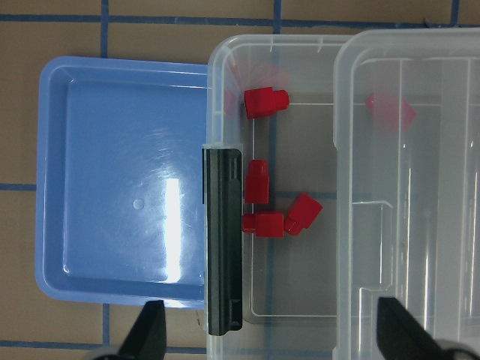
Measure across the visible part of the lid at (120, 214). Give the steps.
True span ≈ 32.2 cm
Endpoints: (119, 302), (123, 60)
Apparent span = √((123 − 119)² + (302 − 60)²) = 242 px
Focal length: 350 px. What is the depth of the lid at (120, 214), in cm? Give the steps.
Distance from the camera = focal length × true span ÷ apparent span = 350 × 32.2 ÷ 242 = 46.6 cm
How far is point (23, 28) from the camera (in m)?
0.47
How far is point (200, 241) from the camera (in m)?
0.49
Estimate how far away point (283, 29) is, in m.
0.47
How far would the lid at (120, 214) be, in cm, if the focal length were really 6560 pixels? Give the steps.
Distance from the camera = focal length × true span ÷ apparent span = 6560 × 32.2 ÷ 242 = 872.9 cm
